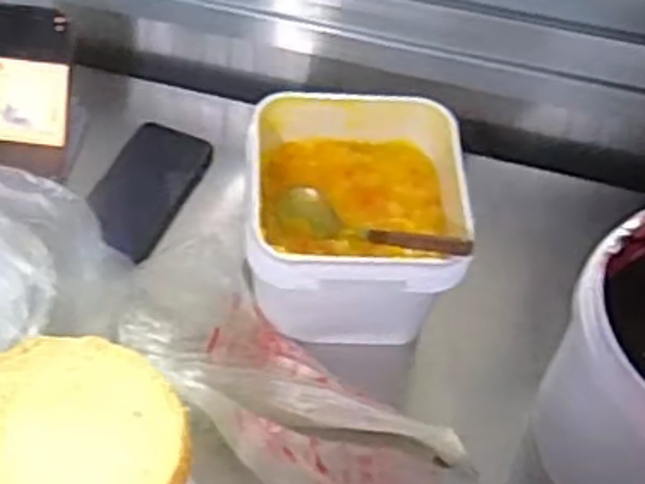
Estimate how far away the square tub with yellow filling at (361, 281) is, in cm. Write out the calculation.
Opposite edges: (358, 95), (358, 346)
True size ~ 20.5 cm
Size in the image = 346 - 95 = 251 px
Focal length ~ 980 px
Distance from the camera = focal length * true size / size in the image = 980 * 20.5 / 251 = 80.0 cm
